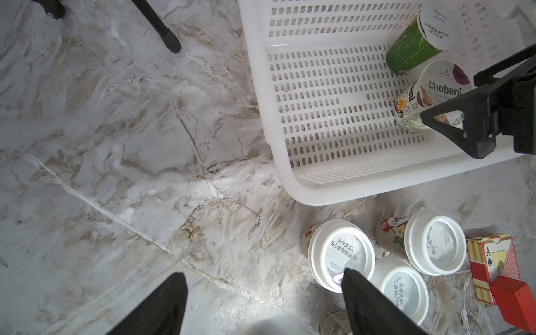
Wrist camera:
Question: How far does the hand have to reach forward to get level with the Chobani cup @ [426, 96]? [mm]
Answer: Around 205 millimetres forward.

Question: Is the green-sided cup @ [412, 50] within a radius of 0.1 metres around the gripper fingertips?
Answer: No

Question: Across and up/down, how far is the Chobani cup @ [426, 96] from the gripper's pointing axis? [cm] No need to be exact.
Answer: The alignment correction needed for the Chobani cup @ [426, 96] in the gripper's frame is 22 centimetres right and 6 centimetres up.

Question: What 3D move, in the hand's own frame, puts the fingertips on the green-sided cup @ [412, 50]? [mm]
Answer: Move the gripper 208 millimetres right, 114 millimetres up and 247 millimetres forward.

